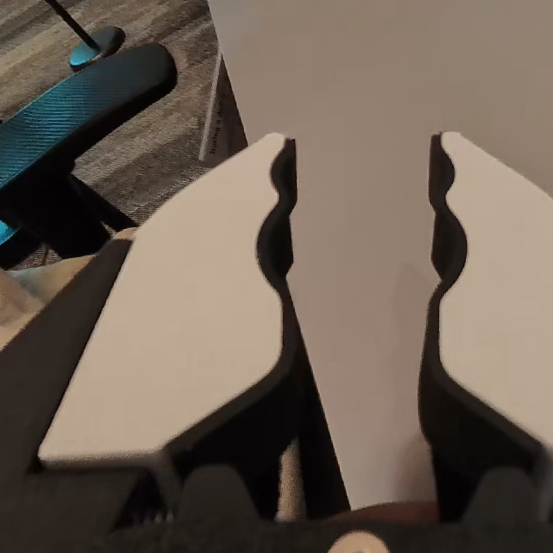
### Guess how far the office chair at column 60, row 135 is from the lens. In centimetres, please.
Maybe 45.0 centimetres.

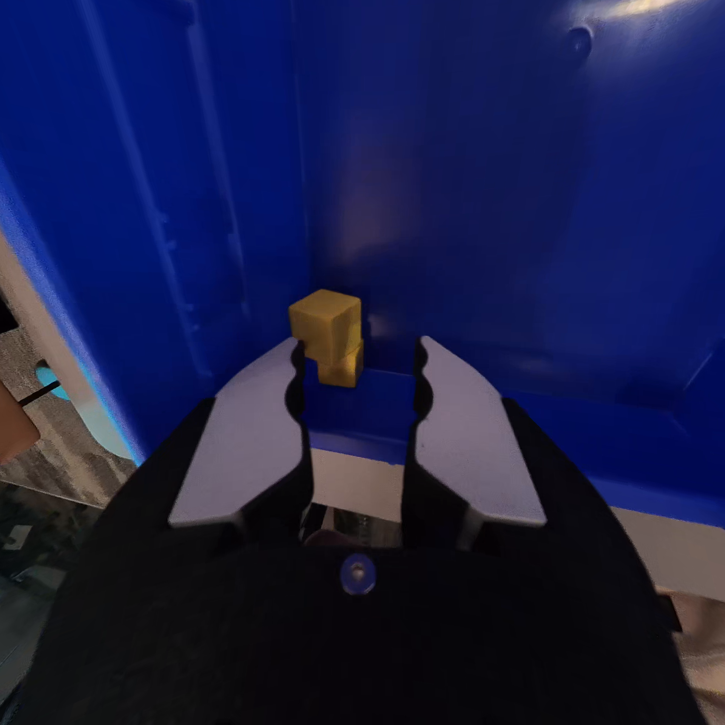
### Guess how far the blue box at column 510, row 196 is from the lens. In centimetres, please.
Maybe 11.8 centimetres.

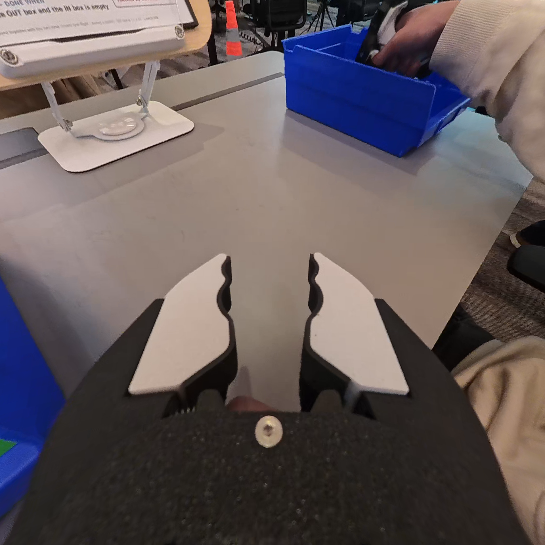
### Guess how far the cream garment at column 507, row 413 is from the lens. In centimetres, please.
Maybe 24.8 centimetres.

